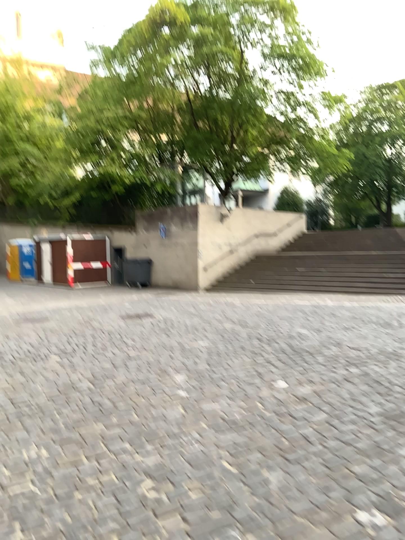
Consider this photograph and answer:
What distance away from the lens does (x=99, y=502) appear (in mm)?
2568

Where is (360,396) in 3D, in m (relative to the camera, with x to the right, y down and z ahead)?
(1.43, 1.17, 4.10)

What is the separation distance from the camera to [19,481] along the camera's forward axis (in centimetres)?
284

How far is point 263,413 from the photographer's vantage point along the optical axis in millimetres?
3801

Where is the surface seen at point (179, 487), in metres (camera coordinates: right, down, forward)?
(-0.14, 1.30, 2.69)

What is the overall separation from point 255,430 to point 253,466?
56 cm

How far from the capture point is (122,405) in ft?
13.6

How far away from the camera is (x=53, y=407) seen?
4.16 m

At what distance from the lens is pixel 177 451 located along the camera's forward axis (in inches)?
124

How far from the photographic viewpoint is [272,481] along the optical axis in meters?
2.74

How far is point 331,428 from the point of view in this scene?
3453 mm

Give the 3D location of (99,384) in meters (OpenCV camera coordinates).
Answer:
(-1.10, 1.22, 4.78)

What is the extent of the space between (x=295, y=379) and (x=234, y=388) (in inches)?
27.1

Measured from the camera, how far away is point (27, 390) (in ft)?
15.4
